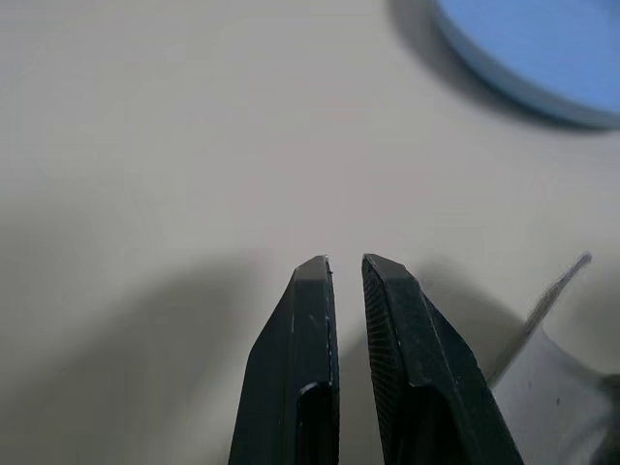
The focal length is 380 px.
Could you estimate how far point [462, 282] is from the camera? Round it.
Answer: 15 cm
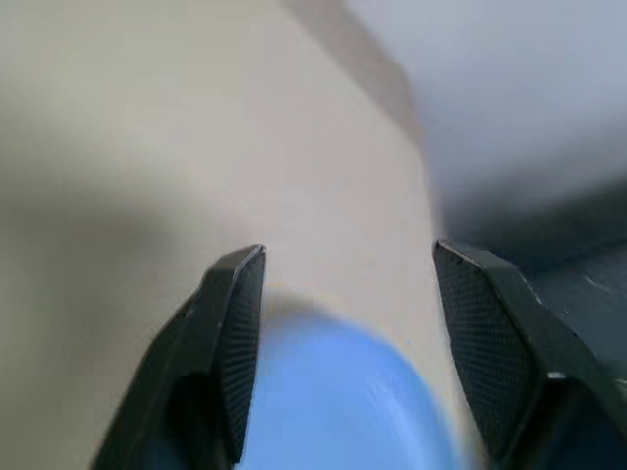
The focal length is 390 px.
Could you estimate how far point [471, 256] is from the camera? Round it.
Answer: 8 cm
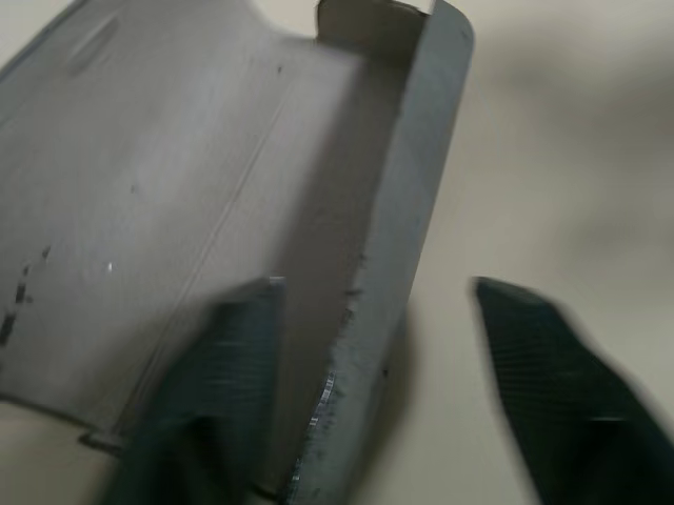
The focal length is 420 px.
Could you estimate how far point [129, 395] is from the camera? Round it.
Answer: 10 cm
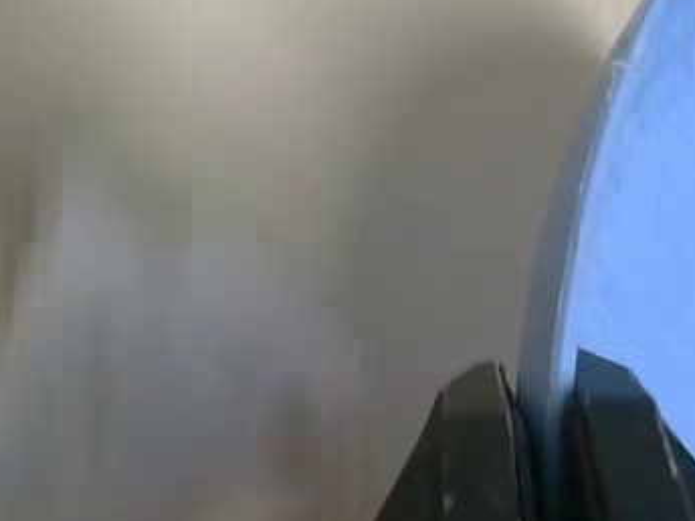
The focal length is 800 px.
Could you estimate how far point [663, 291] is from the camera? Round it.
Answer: 12 cm
